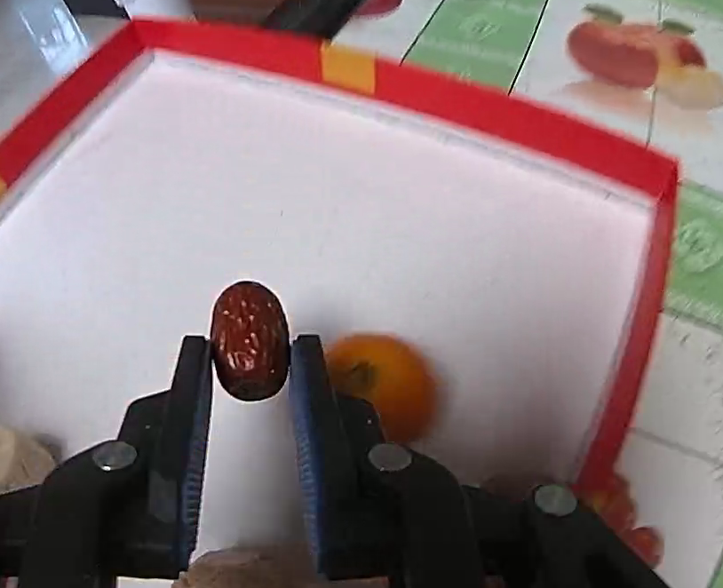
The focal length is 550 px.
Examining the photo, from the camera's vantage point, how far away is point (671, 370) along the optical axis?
16.1 cm

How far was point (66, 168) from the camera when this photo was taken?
0.22m

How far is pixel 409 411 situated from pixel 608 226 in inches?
4.09

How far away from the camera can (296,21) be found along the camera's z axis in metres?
0.28

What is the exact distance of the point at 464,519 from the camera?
7.2 cm

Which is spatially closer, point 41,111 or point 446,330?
point 446,330

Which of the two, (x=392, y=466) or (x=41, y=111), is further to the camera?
(x=41, y=111)

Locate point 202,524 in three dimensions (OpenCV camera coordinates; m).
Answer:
(-0.043, 0.070, 0.148)

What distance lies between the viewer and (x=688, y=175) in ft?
0.64

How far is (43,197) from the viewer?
216 millimetres

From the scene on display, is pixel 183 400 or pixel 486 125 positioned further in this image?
pixel 486 125

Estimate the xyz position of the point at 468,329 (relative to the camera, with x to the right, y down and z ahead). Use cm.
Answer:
(3.4, 1.2, 17.2)

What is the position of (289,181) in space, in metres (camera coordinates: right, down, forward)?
(-0.028, -0.043, 0.207)

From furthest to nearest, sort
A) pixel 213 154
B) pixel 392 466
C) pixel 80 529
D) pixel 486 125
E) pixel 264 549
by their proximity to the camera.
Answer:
1. pixel 213 154
2. pixel 486 125
3. pixel 264 549
4. pixel 392 466
5. pixel 80 529

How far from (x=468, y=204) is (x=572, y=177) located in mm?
42

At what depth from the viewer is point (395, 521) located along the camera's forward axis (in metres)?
0.07

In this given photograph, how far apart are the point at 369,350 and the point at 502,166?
0.330 ft

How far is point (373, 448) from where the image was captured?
0.09 metres

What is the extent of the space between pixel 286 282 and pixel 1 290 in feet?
0.40

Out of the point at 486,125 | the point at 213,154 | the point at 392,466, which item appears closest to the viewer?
the point at 392,466

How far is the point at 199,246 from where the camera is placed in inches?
7.73

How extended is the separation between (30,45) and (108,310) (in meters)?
2.37

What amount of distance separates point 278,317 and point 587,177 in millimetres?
130
